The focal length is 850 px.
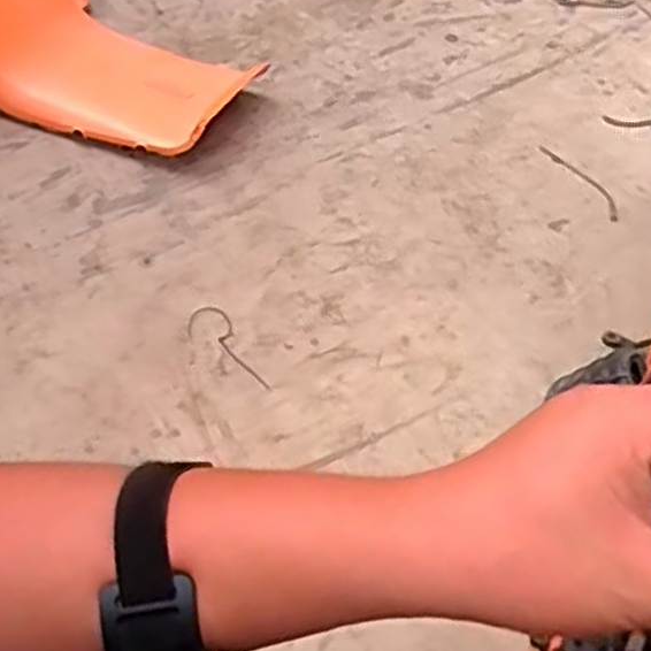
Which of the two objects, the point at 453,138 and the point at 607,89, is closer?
the point at 453,138

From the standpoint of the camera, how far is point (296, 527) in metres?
0.324

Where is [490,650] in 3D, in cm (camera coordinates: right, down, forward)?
(16.6, 32.9, 94.0)

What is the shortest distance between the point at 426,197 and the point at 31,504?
3.812ft

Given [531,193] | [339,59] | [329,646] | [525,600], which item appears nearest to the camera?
[525,600]

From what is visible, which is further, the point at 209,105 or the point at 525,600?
the point at 209,105

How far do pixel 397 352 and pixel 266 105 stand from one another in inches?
23.38

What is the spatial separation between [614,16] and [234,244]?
119.2 centimetres

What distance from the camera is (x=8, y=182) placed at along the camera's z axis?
130.3cm

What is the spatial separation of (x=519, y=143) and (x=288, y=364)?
689mm

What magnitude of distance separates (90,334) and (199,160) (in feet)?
1.332

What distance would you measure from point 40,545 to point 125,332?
2.754 feet

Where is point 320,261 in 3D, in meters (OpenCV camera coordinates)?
(-0.009, -0.098, 1.299)

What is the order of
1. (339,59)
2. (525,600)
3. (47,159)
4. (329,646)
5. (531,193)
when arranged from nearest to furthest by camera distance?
(525,600), (329,646), (47,159), (531,193), (339,59)

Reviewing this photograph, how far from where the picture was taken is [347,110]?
157.3 centimetres

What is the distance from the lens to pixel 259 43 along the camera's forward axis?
1.674 meters

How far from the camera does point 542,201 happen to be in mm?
1461

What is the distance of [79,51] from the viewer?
1.422 meters

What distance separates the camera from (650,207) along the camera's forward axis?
1491 mm

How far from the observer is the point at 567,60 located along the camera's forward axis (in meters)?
1.803

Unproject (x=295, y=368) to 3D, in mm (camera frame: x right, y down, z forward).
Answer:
(-42, 56, 1159)

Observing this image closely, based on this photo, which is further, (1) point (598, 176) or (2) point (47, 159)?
(1) point (598, 176)

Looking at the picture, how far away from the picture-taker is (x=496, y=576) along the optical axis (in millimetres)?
298
